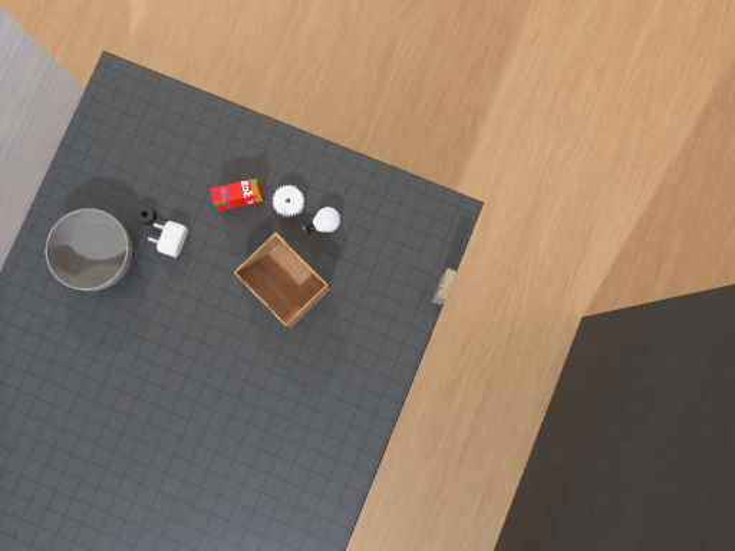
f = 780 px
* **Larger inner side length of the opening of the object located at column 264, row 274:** 8.7 cm
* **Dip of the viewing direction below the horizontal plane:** 84°
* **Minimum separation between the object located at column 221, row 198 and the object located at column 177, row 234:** 4.6 cm
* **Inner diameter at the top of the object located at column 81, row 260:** 9.6 cm
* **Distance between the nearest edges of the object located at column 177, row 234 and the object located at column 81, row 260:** 2.0 cm
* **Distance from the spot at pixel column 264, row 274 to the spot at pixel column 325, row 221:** 10.4 cm
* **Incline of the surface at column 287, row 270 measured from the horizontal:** 0°
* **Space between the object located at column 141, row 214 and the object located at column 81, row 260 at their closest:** 2.0 cm
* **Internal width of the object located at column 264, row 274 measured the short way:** 6.6 cm
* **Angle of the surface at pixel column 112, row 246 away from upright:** 90°
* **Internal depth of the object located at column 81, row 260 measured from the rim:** 4.2 cm
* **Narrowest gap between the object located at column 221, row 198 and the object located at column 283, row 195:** 1.4 cm
